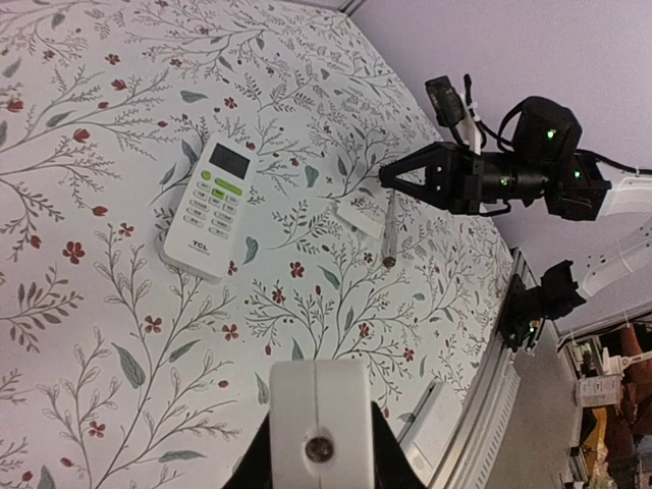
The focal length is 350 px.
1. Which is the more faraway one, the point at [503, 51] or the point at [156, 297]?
point at [503, 51]
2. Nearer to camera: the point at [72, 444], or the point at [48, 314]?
point at [72, 444]
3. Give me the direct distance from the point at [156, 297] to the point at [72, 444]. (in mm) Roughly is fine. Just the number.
124
